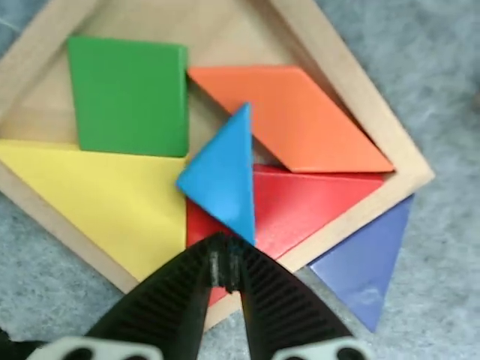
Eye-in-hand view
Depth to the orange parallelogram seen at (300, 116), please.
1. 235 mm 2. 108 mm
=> 2
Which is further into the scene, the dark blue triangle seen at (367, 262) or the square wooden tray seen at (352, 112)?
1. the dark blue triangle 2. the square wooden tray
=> 1
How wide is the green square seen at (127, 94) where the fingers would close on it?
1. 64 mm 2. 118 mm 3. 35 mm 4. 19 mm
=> 3
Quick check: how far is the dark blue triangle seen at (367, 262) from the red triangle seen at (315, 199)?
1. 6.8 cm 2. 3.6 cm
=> 2
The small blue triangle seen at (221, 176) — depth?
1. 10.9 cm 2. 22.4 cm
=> 1
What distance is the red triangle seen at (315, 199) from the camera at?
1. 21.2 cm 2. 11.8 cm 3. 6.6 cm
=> 2
